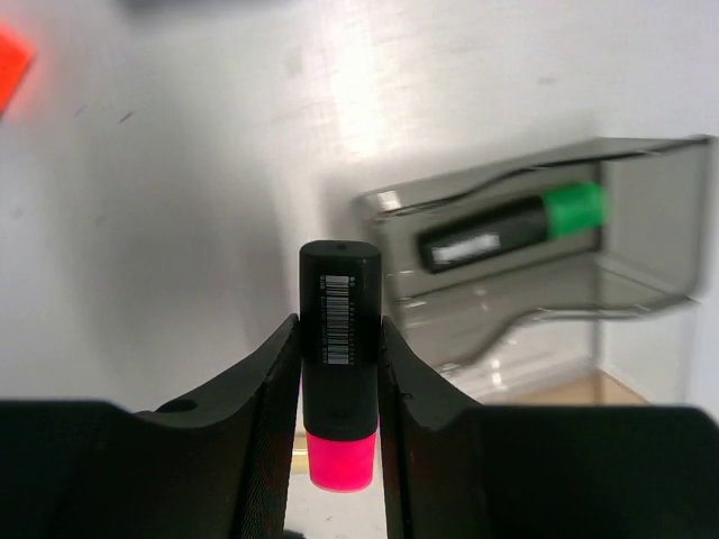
I want the one farther from the camera, the dark smoky grey bin at pixel column 657, row 213 or the pink-capped black highlighter at pixel column 339, row 298.
A: the pink-capped black highlighter
B: the dark smoky grey bin
B
Point column 615, row 231 is how far from the camera?
A: 158 mm
B: 265 mm
B
Say which is nearer to the lens: point column 103, row 194 or point column 582, row 131.
A: point column 582, row 131
B: point column 103, row 194
B
distance from camera to the green-capped highlighter at pixel column 511, row 230?
A: 499 mm
B: 345 mm
C: 238 mm
D: 165 mm
C
Is point column 484, row 337 at a shallower depth than point column 400, row 27?
A: Yes
B: No
B
Work out how far point column 354, row 46 is from the camera's viewpoint.
A: 210 mm
B: 99 mm
C: 144 mm
D: 68 mm
A
Distance of point column 481, row 83 from the lens?
A: 122 mm
B: 228 mm
B
Give an estimate of the distance between point column 103, row 194 and the green-capped highlighter at pixel column 511, row 230.
A: 434 mm
B: 208 mm
C: 48 mm
D: 100 mm
B
